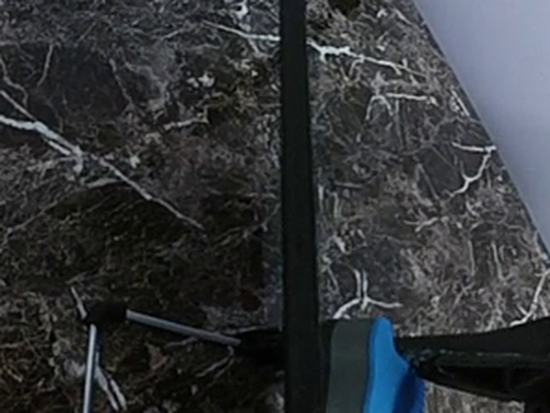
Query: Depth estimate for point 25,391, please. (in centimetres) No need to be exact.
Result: 29
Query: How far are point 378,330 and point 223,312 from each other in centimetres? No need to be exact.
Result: 23
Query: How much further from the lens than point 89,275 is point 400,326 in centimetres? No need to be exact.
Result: 16
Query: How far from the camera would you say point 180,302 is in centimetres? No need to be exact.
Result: 38
